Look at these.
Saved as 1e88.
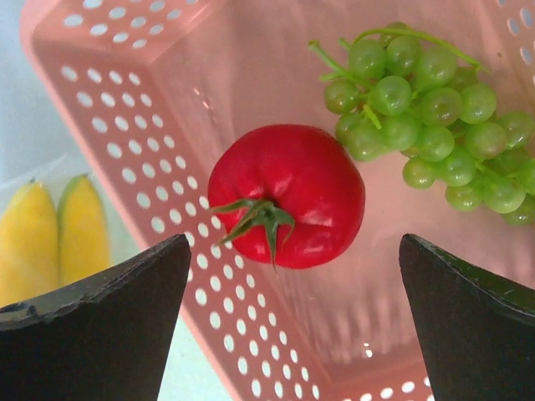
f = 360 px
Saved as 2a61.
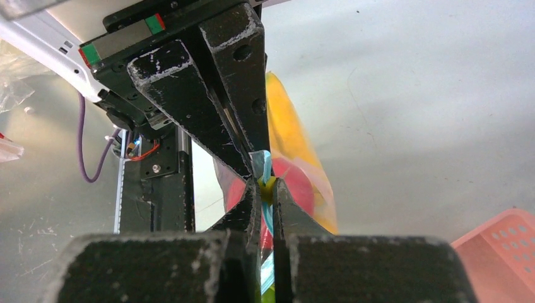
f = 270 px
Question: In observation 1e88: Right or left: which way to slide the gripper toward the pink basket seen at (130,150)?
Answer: Left

